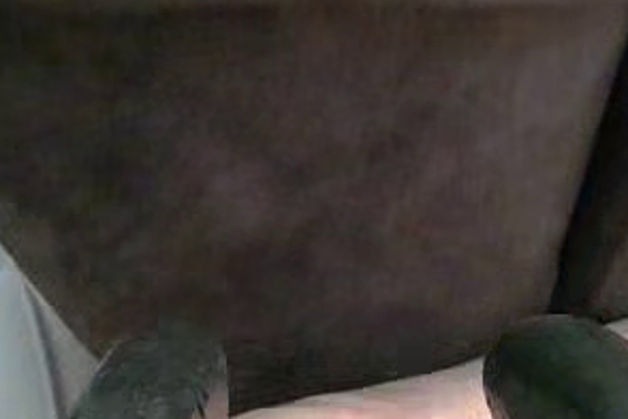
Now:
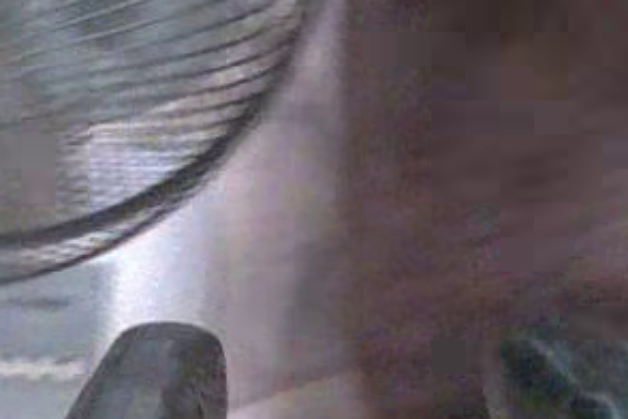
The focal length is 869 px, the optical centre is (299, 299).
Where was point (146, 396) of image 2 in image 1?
on the gripper
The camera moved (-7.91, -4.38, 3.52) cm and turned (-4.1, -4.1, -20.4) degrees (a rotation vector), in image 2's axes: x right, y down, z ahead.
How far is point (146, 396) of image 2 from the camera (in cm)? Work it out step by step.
In image 1: it moves with the camera, so can't triangulate
Estimated depth ≈ 7.8 cm
